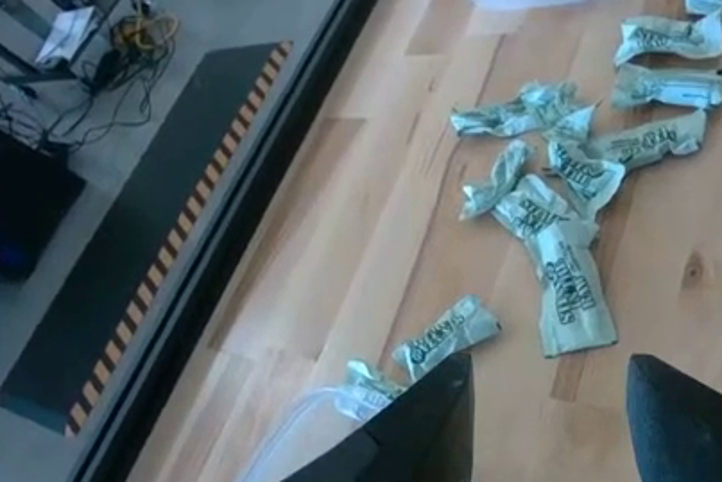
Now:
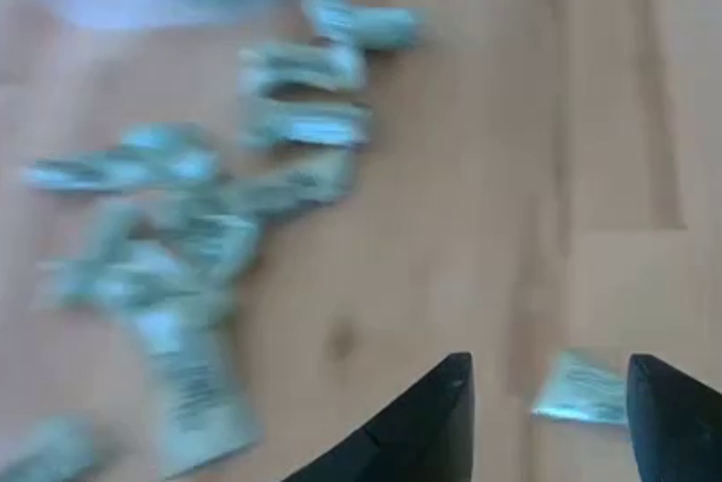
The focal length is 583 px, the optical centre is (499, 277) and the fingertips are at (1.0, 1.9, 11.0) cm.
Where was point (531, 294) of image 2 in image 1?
out of view
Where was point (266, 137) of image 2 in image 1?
[633, 97]
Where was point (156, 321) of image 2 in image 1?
[542, 237]
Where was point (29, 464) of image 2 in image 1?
[447, 329]
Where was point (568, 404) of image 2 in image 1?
out of view
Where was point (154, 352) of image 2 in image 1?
[540, 260]
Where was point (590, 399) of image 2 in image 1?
out of view
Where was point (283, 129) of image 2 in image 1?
[649, 92]
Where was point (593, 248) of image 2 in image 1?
out of view
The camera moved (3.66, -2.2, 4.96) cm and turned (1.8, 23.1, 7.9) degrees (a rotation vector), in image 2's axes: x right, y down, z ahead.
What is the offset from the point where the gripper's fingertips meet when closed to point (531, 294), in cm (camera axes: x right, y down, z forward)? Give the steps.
Same point in image 1: out of view, so can't triangulate
Depth: about 21.4 cm
Right of the camera = (x - centre x) * depth / focal length = (531 - 499) * 21.4 / 583 = 1.2 cm
Down from the camera = (y - centre y) * depth / focal length = (294 - 277) * 21.4 / 583 = 0.6 cm
Offset = (right, down, depth) - fingertips = (1.2, 0.6, 21.4) - (1.0, 1.9, 11.0) = (0.2, -1.3, 10.4) cm
Between the fingers? no
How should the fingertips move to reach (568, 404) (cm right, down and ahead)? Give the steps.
Same point in image 1: out of view, so can't triangulate
Depth: about 18.6 cm
Right of the camera = (x - centre x) * depth / focal length = (568 - 499) * 18.6 / 583 = 2.2 cm
Down from the camera = (y - centre y) * depth / focal length = (404 - 277) * 18.6 / 583 = 4.1 cm
Offset = (right, down, depth) - fingertips = (2.2, 4.1, 18.6) - (1.0, 1.9, 11.0) = (1.2, 2.2, 7.6) cm
Between the fingers? no
